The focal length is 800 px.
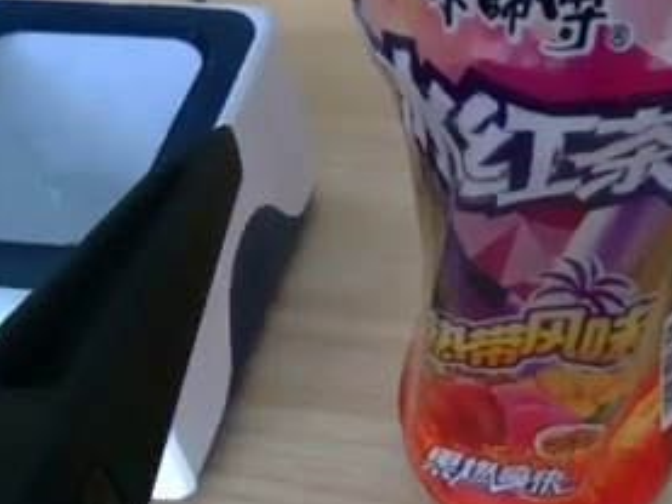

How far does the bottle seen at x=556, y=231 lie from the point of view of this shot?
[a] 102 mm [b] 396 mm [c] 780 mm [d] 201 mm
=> [a] 102 mm
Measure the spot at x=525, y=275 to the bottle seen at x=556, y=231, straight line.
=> 12 mm.
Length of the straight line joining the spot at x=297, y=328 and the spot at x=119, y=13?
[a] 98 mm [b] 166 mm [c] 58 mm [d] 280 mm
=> [a] 98 mm
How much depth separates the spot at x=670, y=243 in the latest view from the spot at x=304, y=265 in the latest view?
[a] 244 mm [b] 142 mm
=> [b] 142 mm
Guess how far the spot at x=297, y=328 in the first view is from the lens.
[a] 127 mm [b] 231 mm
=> [b] 231 mm
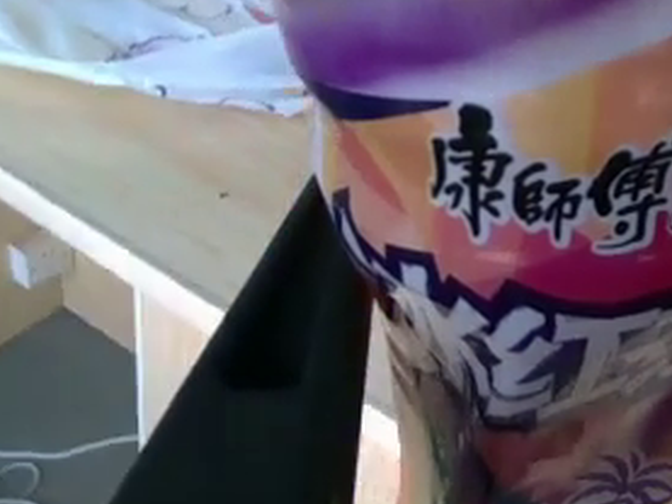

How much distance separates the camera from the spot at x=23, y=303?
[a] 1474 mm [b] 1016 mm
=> [a] 1474 mm
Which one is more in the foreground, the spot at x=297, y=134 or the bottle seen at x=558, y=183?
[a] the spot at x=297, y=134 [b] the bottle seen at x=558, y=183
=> [b] the bottle seen at x=558, y=183
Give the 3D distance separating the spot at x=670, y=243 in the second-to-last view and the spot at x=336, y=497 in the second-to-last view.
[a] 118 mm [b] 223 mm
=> [a] 118 mm
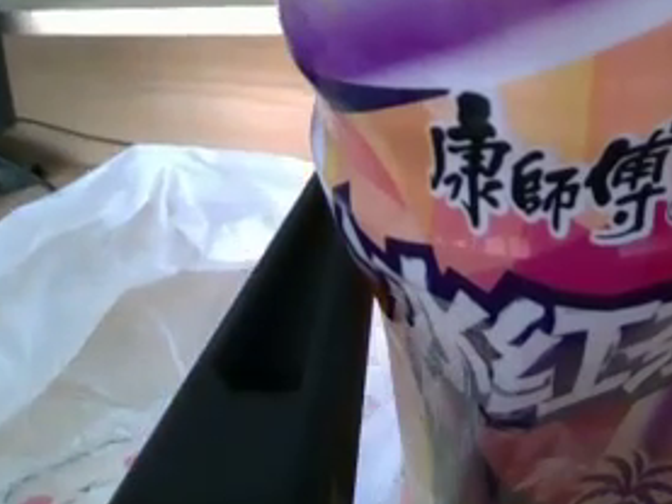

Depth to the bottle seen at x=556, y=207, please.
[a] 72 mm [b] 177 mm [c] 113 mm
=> [a] 72 mm
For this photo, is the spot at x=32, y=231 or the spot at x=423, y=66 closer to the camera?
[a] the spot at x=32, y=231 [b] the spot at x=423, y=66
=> [b] the spot at x=423, y=66
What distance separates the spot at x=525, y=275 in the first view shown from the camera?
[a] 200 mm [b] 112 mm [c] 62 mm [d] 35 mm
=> [b] 112 mm
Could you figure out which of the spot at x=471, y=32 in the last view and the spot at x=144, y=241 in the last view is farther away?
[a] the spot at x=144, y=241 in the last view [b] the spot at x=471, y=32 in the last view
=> [a] the spot at x=144, y=241 in the last view
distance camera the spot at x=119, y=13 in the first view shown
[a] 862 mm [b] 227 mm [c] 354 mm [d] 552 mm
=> [b] 227 mm
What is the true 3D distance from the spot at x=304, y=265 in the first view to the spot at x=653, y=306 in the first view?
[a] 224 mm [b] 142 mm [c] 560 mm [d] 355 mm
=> [b] 142 mm
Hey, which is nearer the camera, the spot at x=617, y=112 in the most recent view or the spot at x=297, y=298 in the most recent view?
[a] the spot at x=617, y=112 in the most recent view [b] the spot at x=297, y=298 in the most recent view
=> [a] the spot at x=617, y=112 in the most recent view
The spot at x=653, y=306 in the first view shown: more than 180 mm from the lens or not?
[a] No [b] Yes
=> [a] No
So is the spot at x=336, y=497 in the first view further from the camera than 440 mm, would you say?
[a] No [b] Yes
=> [a] No
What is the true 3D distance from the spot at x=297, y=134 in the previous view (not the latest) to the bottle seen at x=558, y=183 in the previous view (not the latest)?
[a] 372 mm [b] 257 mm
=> [a] 372 mm
